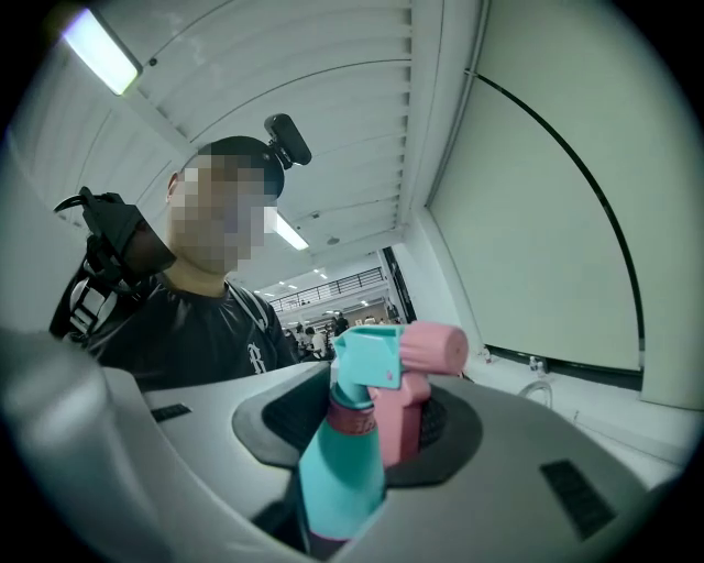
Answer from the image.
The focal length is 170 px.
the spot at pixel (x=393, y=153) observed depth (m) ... 1.571
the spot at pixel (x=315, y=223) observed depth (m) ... 2.477
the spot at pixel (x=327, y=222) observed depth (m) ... 2.543
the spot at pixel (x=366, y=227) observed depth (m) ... 2.990
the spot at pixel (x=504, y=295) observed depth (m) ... 1.227
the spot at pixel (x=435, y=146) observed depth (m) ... 1.244
